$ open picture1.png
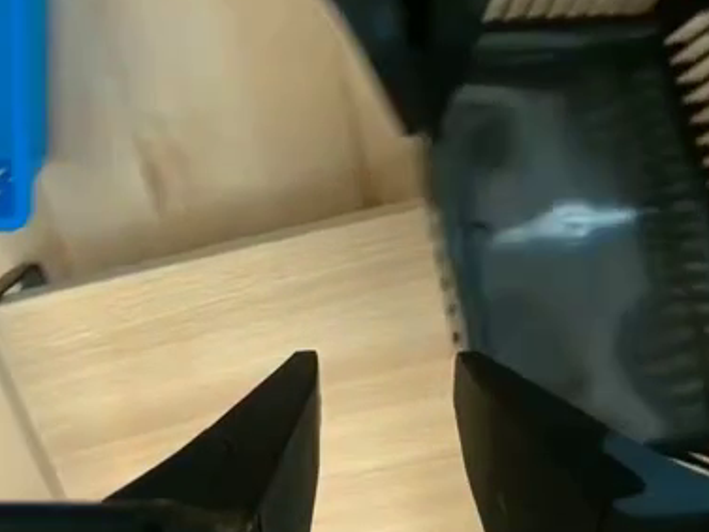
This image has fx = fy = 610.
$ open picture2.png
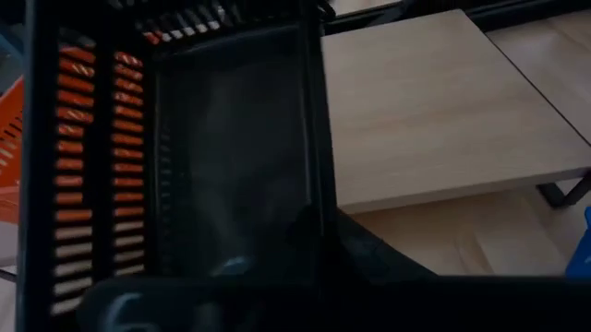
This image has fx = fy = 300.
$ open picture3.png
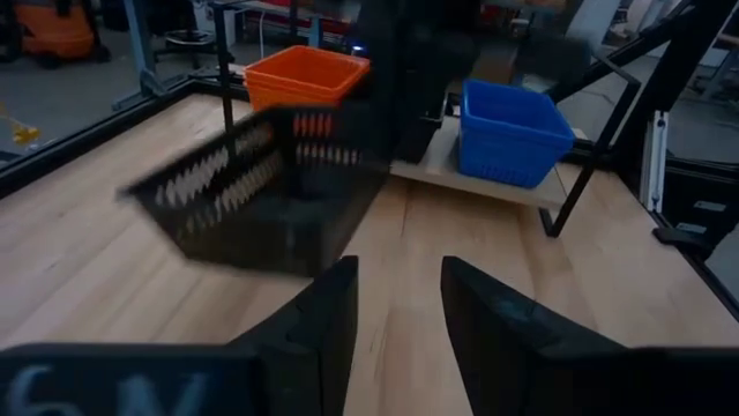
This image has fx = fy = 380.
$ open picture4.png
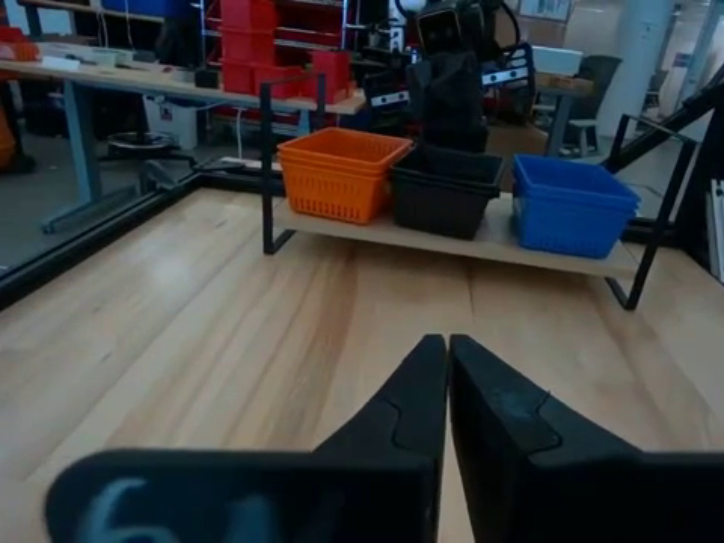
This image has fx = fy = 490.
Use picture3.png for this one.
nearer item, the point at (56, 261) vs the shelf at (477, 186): The point at (56, 261)
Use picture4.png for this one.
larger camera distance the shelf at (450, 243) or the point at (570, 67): The point at (570, 67)
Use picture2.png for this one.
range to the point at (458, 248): 19.5 cm
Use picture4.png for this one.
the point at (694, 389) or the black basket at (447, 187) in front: The point at (694, 389)
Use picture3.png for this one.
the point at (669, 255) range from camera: 44.1 cm
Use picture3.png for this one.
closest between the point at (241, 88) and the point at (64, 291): The point at (64, 291)
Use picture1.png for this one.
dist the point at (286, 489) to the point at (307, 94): 20.7 cm
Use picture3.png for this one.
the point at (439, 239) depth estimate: 40.3 cm
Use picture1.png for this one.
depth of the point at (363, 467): 25.8 cm
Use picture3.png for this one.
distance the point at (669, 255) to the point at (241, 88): 66.1 cm
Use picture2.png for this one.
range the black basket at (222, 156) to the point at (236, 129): 1.6 cm
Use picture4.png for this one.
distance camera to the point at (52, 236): 253.6 cm
